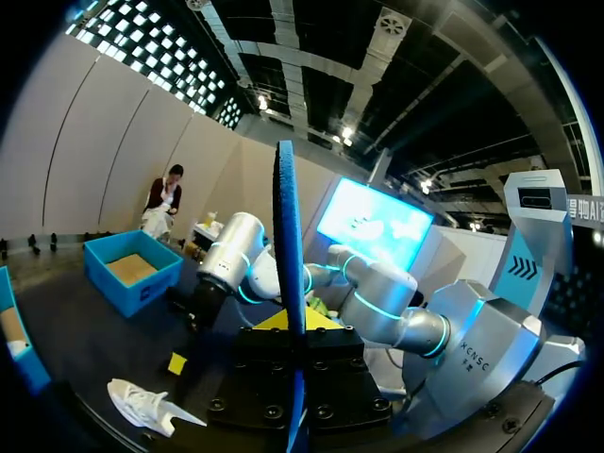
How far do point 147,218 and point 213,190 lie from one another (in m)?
1.122

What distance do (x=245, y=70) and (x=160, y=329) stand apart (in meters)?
7.113

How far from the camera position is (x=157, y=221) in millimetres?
1738

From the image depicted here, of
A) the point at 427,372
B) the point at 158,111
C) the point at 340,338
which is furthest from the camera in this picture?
the point at 158,111

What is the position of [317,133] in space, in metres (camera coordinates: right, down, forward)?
(0.639, -3.659, 6.844)

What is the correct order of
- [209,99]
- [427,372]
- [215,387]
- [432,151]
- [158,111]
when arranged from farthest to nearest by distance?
[209,99], [432,151], [158,111], [215,387], [427,372]

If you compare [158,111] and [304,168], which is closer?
[158,111]

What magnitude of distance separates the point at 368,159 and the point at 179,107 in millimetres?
6657

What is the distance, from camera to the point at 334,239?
81.24 inches

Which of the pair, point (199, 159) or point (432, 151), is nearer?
point (199, 159)

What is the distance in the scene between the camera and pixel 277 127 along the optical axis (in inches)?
280.26

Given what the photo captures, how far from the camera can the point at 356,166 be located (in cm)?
704.2

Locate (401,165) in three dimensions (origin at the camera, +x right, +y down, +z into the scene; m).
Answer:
(3.631, -2.357, 6.256)

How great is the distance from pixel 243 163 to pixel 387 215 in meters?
1.949

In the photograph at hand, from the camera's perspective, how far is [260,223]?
1.579 ft

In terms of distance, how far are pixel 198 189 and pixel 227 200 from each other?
0.462 m

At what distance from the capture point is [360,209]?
6.351ft

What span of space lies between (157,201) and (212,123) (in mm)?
1241

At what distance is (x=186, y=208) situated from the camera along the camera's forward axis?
2.453 m

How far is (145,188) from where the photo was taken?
1.841 meters

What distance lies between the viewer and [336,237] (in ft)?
6.739

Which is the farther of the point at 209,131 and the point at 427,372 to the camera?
the point at 209,131

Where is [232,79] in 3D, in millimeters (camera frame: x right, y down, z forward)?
(-2495, -5567, 5468)
